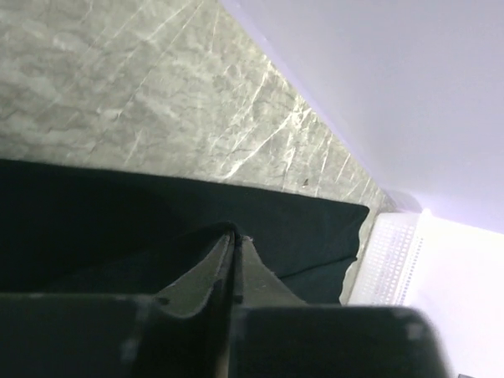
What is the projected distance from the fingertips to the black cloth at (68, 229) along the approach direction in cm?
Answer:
3.7
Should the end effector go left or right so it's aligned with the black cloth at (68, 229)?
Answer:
left
